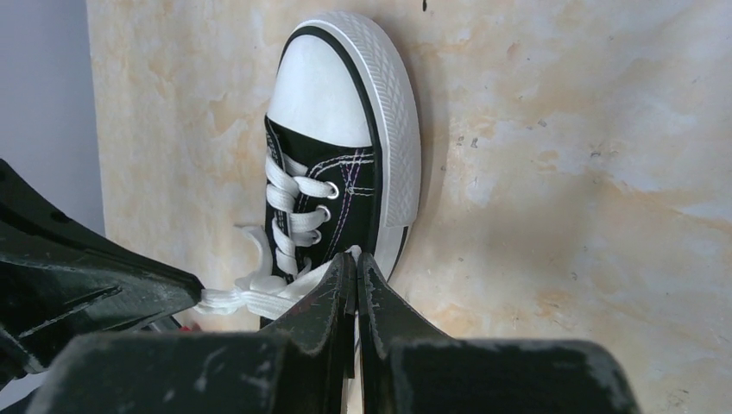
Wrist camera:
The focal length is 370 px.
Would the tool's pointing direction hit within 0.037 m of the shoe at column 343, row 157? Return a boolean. True
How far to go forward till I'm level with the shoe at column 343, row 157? That'd be 4.4 cm.
